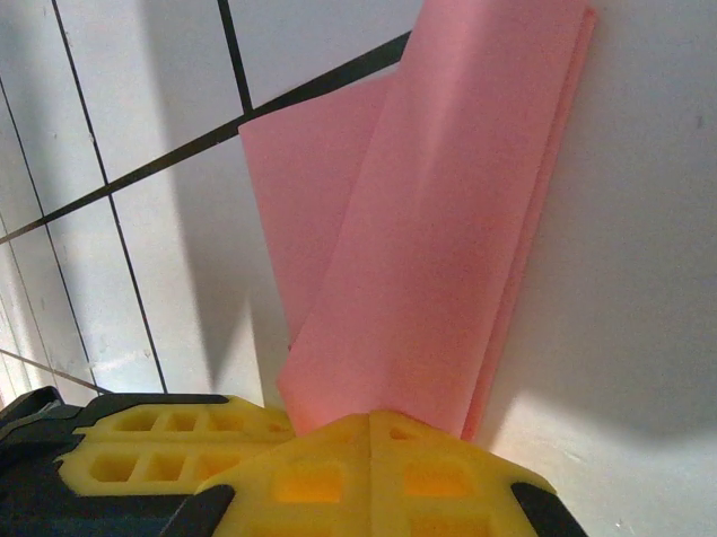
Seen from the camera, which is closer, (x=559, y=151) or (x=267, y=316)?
(x=559, y=151)

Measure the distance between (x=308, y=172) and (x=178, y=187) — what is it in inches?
2.37

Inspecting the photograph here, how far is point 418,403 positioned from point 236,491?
4.2cm

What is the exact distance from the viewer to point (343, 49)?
86 millimetres

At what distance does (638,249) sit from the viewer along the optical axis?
6.2 cm

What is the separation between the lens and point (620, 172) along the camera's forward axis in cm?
6.1

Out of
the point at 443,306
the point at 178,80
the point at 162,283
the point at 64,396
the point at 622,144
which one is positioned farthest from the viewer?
the point at 64,396

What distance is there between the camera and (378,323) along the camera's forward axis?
0.094 metres

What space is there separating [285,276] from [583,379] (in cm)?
7.3

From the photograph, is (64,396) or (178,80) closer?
(178,80)

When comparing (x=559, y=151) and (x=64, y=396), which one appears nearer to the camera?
(x=559, y=151)

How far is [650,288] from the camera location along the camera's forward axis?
0.062m

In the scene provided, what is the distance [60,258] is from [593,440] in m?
0.267

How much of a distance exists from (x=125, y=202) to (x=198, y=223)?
5.1cm

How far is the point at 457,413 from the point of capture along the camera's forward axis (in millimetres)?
87

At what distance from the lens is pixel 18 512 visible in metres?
0.089

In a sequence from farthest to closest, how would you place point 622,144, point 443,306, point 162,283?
point 162,283 → point 443,306 → point 622,144

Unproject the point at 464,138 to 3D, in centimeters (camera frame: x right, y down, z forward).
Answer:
(1.7, -2.1, 7.3)

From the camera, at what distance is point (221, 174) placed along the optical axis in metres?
0.123

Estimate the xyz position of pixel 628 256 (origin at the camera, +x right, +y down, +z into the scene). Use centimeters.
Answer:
(3.9, -0.2, 6.3)

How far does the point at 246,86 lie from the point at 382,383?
0.252 ft

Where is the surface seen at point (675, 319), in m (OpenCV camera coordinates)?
(0.044, 0.007, 0.061)

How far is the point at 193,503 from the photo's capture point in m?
0.060
